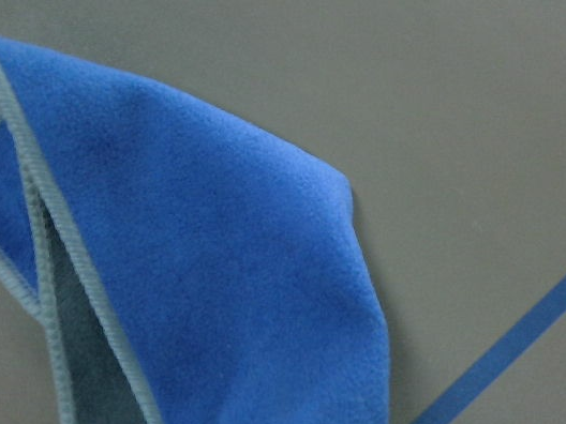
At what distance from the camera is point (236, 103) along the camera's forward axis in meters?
0.215

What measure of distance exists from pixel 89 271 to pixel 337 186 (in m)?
0.096

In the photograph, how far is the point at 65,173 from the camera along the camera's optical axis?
0.588ft

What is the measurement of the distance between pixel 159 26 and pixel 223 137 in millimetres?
72

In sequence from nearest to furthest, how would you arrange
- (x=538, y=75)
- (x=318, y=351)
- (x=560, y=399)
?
1. (x=318, y=351)
2. (x=560, y=399)
3. (x=538, y=75)

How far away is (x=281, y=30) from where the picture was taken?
8.70 inches

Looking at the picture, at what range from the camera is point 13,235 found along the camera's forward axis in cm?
19.6

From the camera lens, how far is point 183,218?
189 mm

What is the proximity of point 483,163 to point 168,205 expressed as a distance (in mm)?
134

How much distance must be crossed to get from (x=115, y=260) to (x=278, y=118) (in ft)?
0.294

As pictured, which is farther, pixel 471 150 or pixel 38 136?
pixel 471 150

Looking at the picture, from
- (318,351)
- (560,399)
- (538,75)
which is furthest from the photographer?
(538,75)

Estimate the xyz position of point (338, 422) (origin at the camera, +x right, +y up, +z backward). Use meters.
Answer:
(0.018, -0.067, -0.156)

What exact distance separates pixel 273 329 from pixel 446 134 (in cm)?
11.2

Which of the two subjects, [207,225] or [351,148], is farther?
[351,148]

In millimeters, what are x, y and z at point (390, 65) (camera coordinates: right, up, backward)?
(48, 65, -220)

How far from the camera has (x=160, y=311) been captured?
18.6cm

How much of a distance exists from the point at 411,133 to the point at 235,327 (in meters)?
0.111

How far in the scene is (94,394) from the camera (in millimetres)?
186

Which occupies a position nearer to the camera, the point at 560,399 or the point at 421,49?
the point at 560,399

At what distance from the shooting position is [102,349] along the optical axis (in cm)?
18.6

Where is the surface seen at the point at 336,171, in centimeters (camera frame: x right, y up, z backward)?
(2.1, 1.6, -19.8)

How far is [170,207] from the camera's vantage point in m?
0.189
